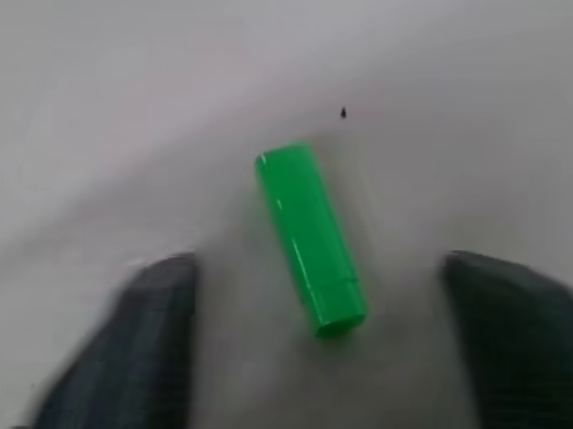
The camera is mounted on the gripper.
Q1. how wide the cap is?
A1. 1.0 centimeters.

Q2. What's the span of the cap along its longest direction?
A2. 3.4 centimeters.

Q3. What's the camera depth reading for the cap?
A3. 10.1 centimeters.

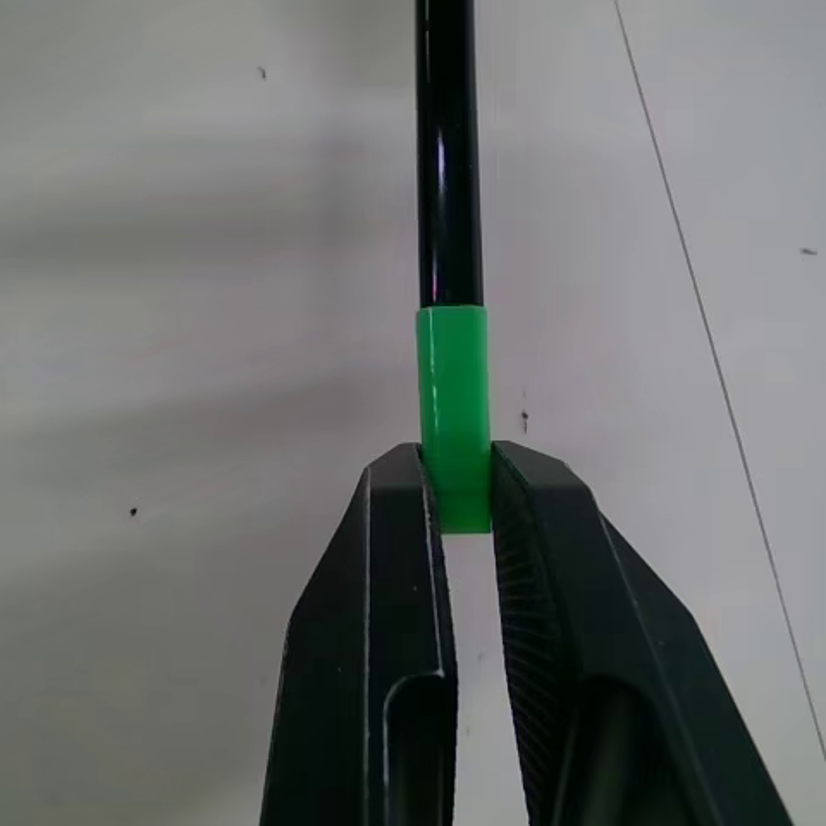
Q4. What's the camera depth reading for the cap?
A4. 9.7 centimeters.

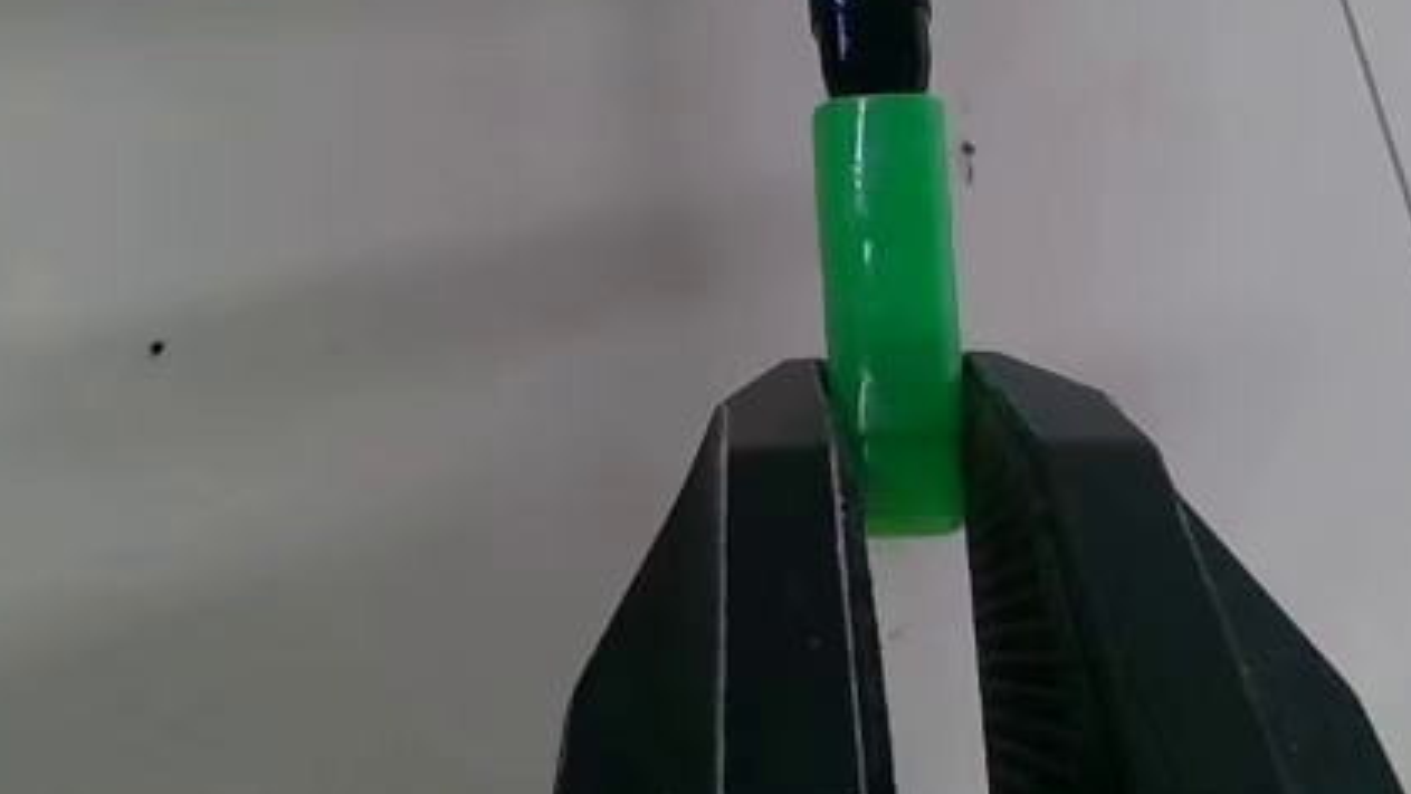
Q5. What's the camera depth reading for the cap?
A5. 9.7 centimeters.

